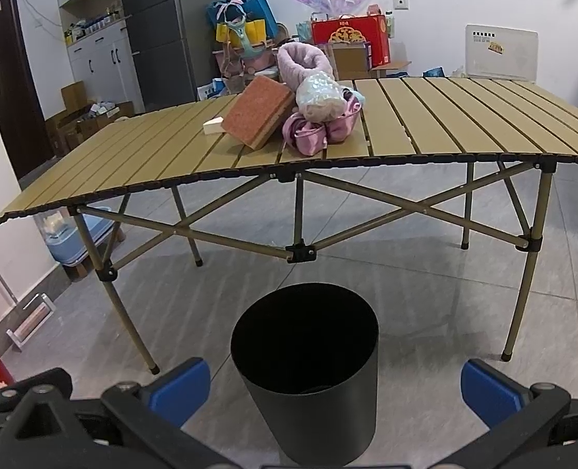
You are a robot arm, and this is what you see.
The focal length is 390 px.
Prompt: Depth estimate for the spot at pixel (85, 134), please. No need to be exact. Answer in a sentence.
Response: The spot at pixel (85, 134) appears at a camera distance of 116 in.

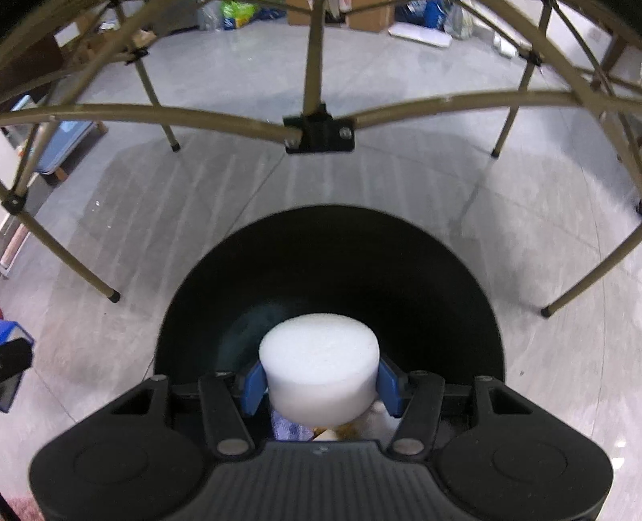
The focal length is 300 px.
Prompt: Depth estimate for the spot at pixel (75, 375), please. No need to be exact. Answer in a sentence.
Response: The spot at pixel (75, 375) appears at a camera distance of 17 in.

